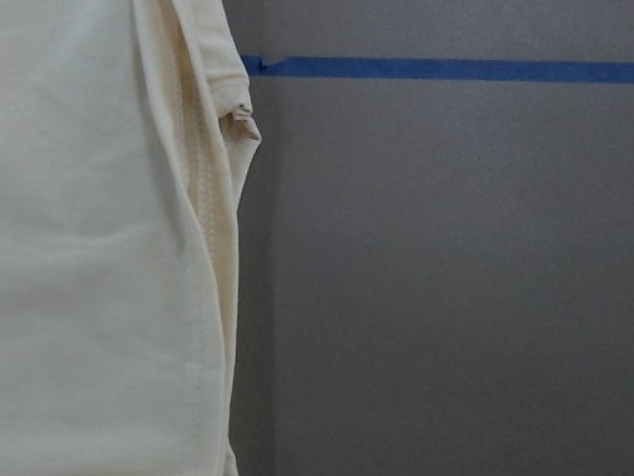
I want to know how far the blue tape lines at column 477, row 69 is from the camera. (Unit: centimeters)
Approx. 26.3 cm
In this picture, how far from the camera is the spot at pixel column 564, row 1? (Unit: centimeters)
Approx. 26.8 cm
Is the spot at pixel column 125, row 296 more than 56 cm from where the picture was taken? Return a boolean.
False
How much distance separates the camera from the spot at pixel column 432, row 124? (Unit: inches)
Approx. 10.2 in
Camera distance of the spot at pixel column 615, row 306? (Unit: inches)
Approx. 9.3 in
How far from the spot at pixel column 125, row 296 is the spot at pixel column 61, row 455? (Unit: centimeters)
Approx. 6.7 cm
